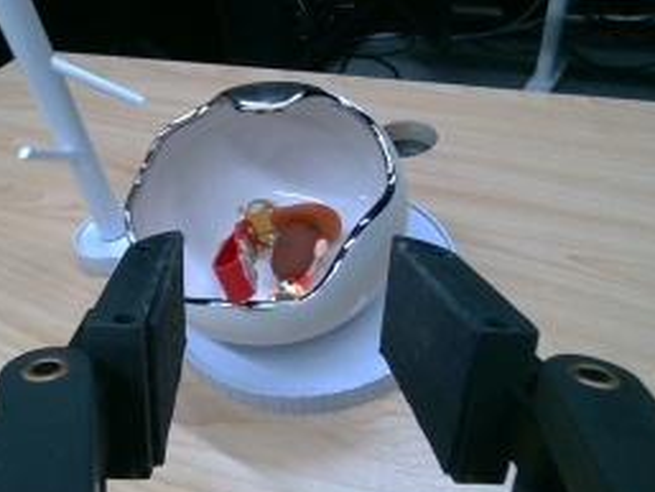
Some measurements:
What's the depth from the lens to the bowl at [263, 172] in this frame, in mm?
Estimated at 333 millimeters.

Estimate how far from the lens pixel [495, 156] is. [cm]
Somewhere near 41 centimeters.

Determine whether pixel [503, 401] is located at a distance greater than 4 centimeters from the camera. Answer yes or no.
Yes.

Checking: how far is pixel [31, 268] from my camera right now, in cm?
It's 37 centimeters away.

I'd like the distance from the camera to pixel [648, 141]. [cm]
The camera is 40 centimeters from pixel [648, 141].

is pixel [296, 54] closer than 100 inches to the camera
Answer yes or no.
Yes.

